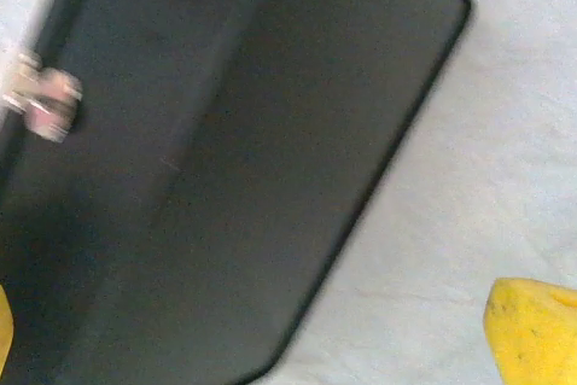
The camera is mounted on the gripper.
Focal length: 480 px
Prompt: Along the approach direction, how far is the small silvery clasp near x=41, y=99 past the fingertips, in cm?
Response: 7.8 centimeters

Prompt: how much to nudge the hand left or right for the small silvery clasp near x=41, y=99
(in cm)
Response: left by 6.8 centimeters

